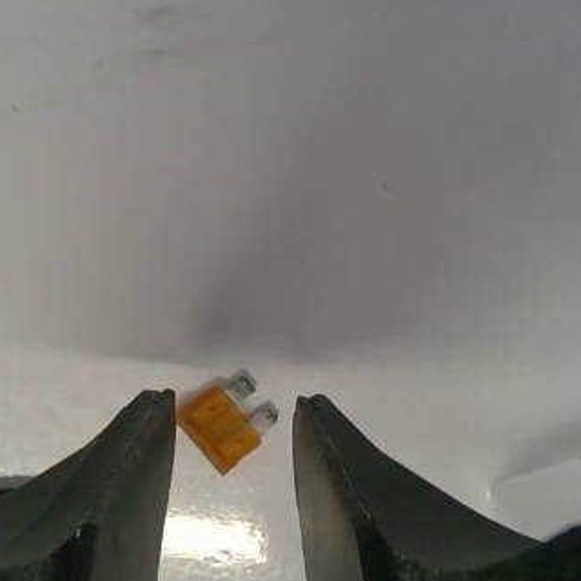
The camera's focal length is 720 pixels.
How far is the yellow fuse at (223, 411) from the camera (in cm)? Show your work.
Real span ≈ 1.9 cm
Edge pixels: (205, 389), (255, 448)
Span in the image = sqrt((255 - 205)^2 + (448 - 389)^2) = 77 px
Distance = focal length * real span / span in the image = 720 * 1.9 / 77 = 17.8 cm
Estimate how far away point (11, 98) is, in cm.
14.2
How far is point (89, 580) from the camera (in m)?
0.07
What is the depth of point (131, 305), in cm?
15.7
